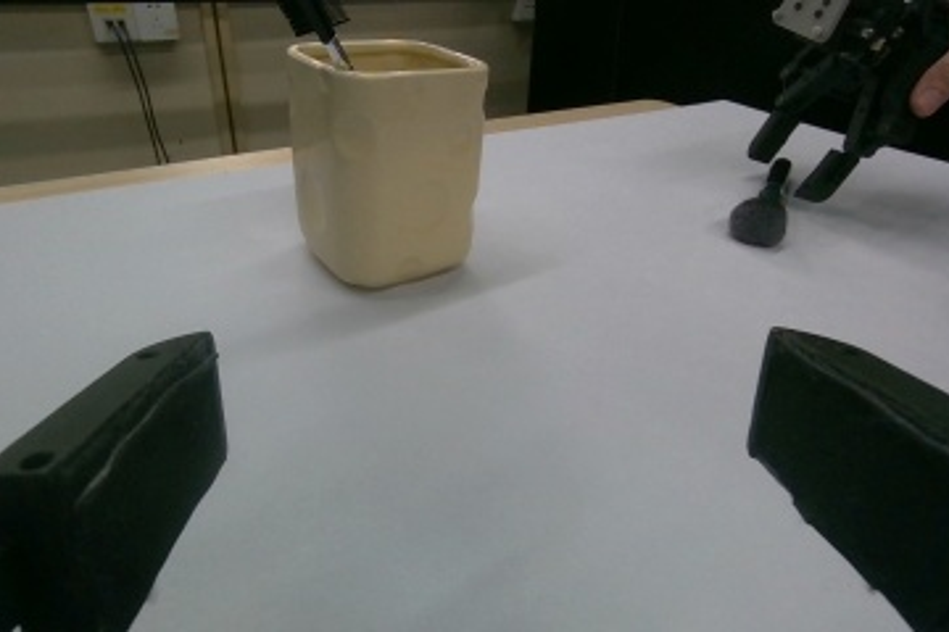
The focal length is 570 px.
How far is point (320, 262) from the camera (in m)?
0.33
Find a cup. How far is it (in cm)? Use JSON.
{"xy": [388, 159], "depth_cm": 25.9}
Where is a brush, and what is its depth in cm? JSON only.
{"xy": [760, 217], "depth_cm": 36.3}
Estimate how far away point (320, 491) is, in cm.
19.7
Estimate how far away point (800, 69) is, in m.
0.43
